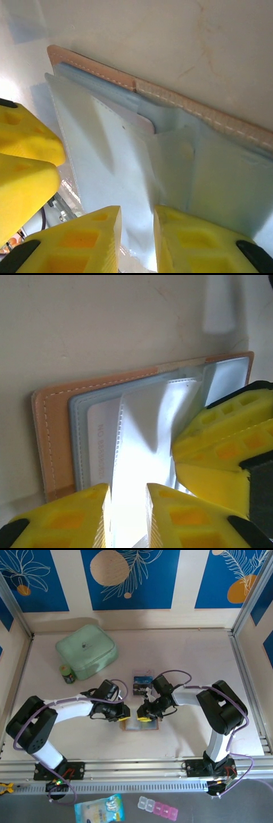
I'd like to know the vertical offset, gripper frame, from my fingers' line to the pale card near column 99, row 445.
up 1.8 cm
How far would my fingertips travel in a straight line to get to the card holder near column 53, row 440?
3.8 cm
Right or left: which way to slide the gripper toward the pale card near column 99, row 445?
left
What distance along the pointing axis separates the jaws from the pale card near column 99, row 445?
0.9 cm
